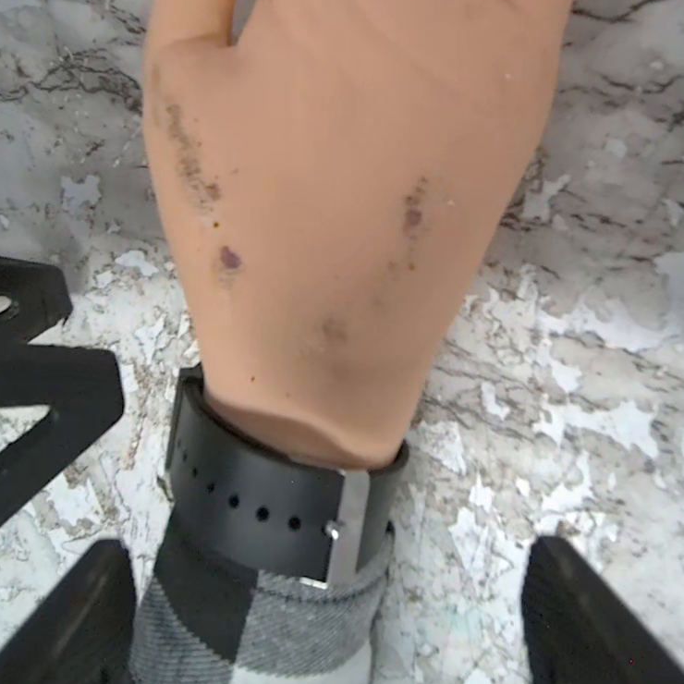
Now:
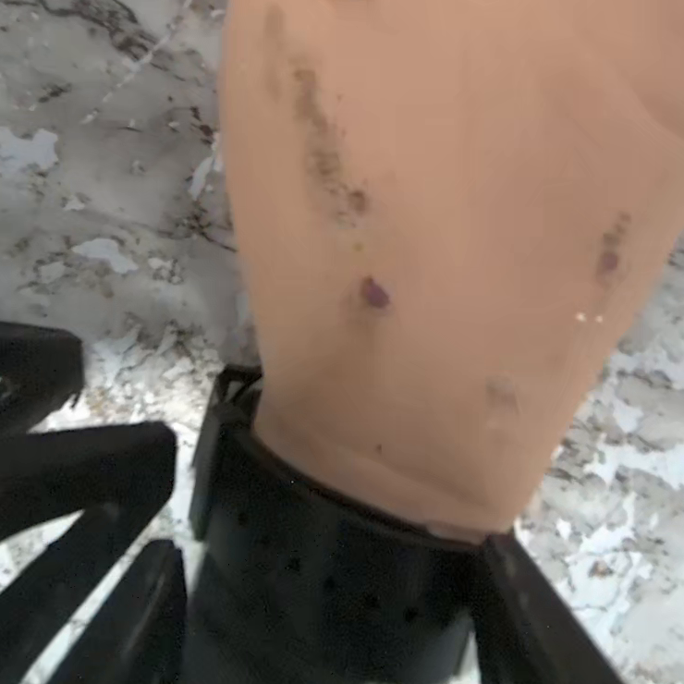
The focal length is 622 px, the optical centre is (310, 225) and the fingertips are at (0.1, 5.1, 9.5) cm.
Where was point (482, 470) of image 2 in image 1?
[330, 397]
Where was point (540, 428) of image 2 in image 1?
[375, 361]
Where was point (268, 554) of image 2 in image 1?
[198, 480]
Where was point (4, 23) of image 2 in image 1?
[60, 104]
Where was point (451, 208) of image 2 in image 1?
[282, 191]
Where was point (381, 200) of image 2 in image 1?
[229, 188]
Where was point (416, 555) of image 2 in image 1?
[290, 470]
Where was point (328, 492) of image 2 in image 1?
[223, 417]
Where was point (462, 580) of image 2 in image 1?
[330, 494]
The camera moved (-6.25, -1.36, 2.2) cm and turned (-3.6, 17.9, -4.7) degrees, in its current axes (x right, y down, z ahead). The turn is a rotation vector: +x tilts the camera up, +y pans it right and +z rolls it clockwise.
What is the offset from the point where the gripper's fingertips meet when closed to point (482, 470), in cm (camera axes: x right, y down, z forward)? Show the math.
In image 1: (330, 397)
Lens distortion: small
Corrected for the turn = (330, 397) rotated by (3.6, -17.9, 4.7) degrees = (119, 355)
Parallax in x = 119 - 482 = -363 px
Pixels from centre = 119 - 310 = -191 px
Depth = (focal length · move right - pixels from centre · move ahead) / parallax = (622 · (-6.25) - (-191) · 2.2) / (-363) = (-3887.5 - (-420.2)) / (-363) = -3467.3 / (-363) = 9.6 cm
Right of the camera ≈ 2.7 cm
Down from the camera ≈ 3.5 cm
From the fingertips = (right, down, depth) - fingertips = (2.7, 3.5, 9.6) - (0.1, 5.1, 9.5) = (2.6, -1.6, 0.1) cm
If I closed now, would that point be between the fingertips? maybe
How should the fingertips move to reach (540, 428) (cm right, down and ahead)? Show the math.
In image 1: (375, 361)
Lens distortion: small
Corrected for the turn = (375, 361) rotated by (3.6, -17.9, 4.7) degrees = (169, 319)
Parallax in x = 169 - 540 = -371 px
Pixels from centre = 169 - 310 = -141 px
Depth = (focal length · move right - pixels from centre · move ahead) / parallax = (622 · (-6.25) - (-141) · 2.2) / (-371) = (-3887.5 - (-310.2)) / (-371) = -3577.3 / (-371) = 9.6 cm
Right of the camera ≈ 3.6 cm
Down from the camera ≈ 2.9 cm
From the fingertips = (right, down, depth) - fingertips = (3.6, 2.9, 9.6) - (0.1, 5.1, 9.5) = (3.5, -2.2, 0.1) cm
If I closed now, would that point be between the fingertips? no
